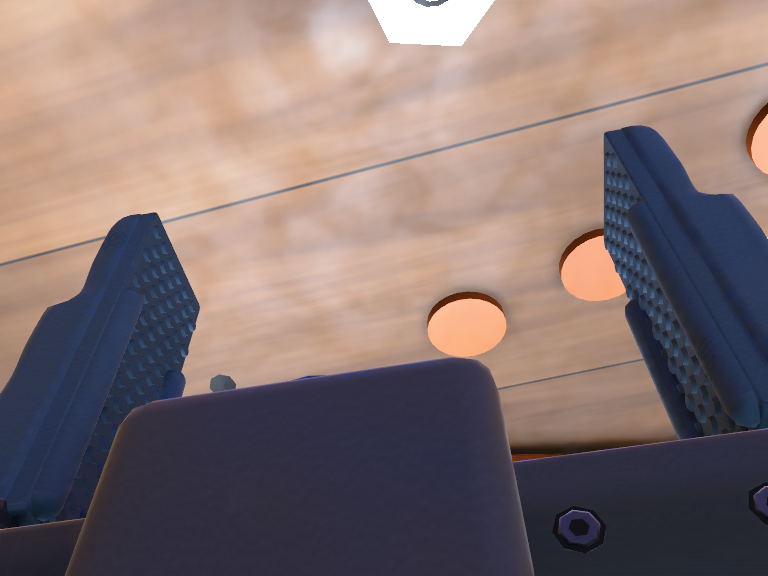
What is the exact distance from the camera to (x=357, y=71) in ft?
0.826

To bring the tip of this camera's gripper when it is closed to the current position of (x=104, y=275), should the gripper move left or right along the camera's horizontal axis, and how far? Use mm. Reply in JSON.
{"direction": "left", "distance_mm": 54}

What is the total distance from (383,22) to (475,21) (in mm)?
28

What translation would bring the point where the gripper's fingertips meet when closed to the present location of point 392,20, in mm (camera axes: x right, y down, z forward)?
(2, -66, 55)

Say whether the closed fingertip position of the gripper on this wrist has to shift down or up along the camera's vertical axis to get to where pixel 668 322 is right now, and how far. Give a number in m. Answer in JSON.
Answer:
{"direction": "down", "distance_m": 0.019}

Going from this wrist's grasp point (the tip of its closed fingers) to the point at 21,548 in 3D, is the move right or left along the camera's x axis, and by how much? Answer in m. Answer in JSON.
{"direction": "left", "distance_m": 0.039}

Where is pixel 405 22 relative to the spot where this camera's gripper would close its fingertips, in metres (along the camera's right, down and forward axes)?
(0.006, -0.066, 0.056)

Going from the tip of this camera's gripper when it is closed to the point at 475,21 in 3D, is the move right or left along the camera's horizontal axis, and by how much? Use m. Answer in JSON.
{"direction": "right", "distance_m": 0.027}

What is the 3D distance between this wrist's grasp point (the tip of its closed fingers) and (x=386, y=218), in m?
0.135

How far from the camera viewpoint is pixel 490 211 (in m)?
0.291

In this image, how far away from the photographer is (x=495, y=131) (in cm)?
26.8

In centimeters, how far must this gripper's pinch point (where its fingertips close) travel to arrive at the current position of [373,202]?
13.1

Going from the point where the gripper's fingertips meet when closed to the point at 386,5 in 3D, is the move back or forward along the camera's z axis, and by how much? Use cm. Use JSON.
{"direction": "forward", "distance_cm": 5.2}

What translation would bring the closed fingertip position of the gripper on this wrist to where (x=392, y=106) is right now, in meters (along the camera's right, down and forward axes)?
(0.003, -0.053, 0.103)

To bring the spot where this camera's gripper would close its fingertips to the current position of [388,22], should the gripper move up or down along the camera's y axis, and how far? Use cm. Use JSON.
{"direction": "up", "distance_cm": 6.6}

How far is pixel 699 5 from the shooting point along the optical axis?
24.0 cm

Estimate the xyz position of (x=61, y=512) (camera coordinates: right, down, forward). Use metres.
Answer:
(-0.046, 0.032, 0.102)

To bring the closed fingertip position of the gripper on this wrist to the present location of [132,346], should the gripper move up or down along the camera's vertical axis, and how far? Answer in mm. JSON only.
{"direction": "down", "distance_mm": 25}
